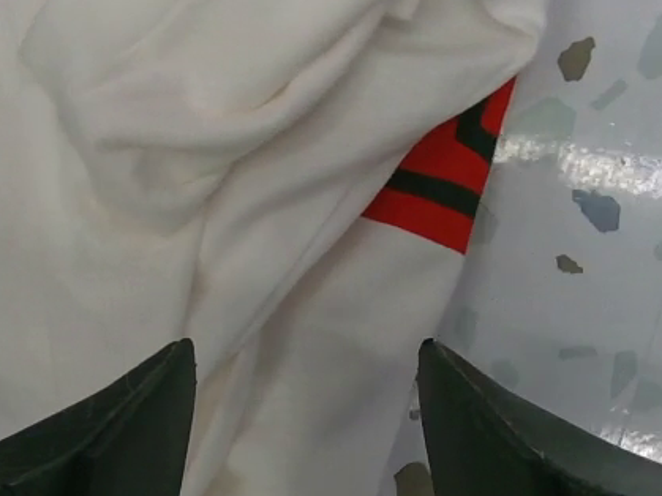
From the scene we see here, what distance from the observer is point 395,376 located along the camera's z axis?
0.196 meters

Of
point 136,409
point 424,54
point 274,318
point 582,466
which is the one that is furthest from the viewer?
point 274,318

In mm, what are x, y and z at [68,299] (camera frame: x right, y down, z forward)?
(-84, 16, 195)

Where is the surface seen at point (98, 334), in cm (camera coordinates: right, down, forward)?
(-7.3, 2.7, 19.1)

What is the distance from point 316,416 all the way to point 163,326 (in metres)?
0.055

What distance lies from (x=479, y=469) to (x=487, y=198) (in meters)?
0.109

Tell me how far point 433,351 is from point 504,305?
6.2cm

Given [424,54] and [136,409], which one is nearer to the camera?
[136,409]

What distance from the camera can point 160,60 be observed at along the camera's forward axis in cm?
16.5

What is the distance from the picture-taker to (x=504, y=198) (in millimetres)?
188

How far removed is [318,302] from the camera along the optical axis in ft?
0.638

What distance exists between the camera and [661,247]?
178 mm

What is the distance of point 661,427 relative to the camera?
18.1 cm

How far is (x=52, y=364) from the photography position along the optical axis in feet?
0.659

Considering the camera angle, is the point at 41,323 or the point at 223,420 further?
the point at 41,323

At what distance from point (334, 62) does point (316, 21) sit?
11 mm

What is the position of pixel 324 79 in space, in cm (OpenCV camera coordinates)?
(-0.2, -4.2, 15.8)

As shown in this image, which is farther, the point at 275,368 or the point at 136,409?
the point at 275,368

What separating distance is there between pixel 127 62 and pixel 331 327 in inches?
3.82

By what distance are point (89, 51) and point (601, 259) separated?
0.153 m

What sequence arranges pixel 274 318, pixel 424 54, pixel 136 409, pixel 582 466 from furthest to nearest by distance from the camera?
pixel 274 318, pixel 424 54, pixel 136 409, pixel 582 466

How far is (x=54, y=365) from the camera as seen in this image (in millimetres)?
201

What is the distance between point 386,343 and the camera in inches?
7.71
